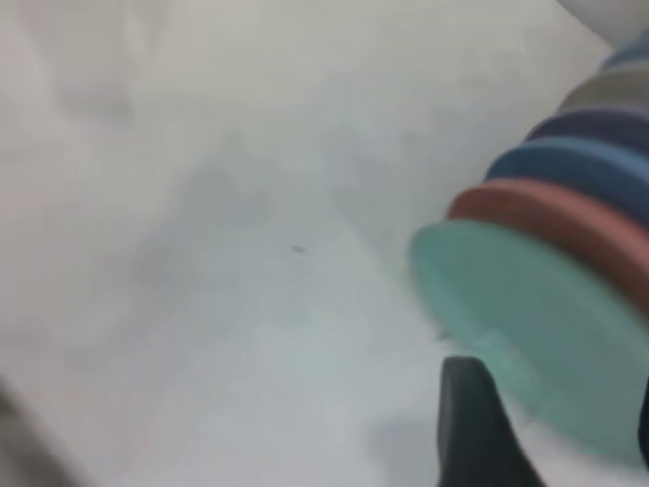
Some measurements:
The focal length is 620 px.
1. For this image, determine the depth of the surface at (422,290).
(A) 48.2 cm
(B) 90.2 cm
(A) 48.2 cm
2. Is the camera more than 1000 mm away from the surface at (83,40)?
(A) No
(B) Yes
(A) No
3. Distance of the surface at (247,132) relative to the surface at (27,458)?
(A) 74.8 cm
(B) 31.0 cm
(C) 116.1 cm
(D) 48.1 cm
(B) 31.0 cm
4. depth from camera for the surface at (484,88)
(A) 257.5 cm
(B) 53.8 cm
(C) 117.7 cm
(B) 53.8 cm
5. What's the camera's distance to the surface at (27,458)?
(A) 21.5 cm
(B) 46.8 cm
(B) 46.8 cm
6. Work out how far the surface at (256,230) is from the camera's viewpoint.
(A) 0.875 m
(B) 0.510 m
(B) 0.510 m
